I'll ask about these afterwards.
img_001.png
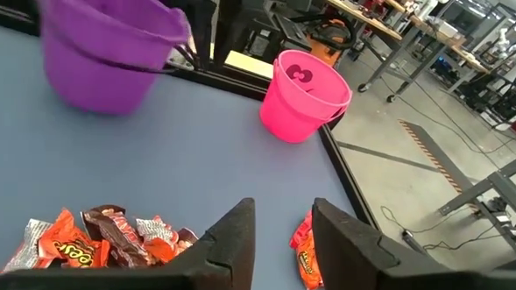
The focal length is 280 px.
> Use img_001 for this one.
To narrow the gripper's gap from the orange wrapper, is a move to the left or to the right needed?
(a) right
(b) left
b
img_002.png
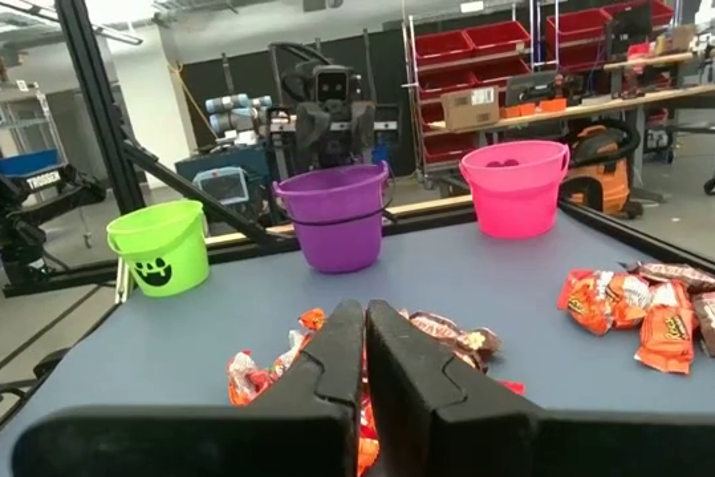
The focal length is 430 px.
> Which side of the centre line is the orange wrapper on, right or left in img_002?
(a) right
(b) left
a
